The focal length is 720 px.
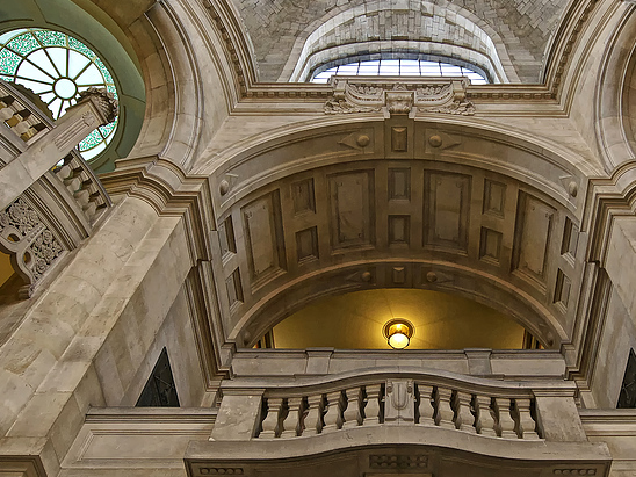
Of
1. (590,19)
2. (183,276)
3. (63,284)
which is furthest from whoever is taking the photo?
(590,19)

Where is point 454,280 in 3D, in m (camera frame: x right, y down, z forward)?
(2.60, 0.80, 13.44)

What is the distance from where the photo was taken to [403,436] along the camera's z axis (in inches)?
224

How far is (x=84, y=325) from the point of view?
739cm

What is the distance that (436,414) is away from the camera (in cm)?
647

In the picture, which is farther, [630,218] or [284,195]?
[284,195]

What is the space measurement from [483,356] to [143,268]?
5.51 m

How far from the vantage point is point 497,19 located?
695 inches

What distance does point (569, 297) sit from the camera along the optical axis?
426 inches

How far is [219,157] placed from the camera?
1075 cm

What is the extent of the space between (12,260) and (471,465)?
16.2ft

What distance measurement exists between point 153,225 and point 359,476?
447 centimetres

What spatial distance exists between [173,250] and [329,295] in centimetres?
503

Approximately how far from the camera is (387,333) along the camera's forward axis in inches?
604

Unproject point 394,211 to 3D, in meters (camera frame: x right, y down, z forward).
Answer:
(1.38, -0.48, 12.91)

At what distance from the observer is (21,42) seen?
13.5 m

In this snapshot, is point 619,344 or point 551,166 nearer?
point 619,344

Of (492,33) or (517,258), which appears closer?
(517,258)

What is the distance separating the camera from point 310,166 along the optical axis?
39.4 ft

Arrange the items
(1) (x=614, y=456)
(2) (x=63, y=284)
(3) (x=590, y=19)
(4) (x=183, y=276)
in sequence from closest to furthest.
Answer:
(1) (x=614, y=456) → (2) (x=63, y=284) → (4) (x=183, y=276) → (3) (x=590, y=19)

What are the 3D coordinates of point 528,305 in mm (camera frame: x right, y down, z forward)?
(3727, 1190, 12357)

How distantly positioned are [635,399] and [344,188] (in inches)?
236

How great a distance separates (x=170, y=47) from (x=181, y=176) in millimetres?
2597
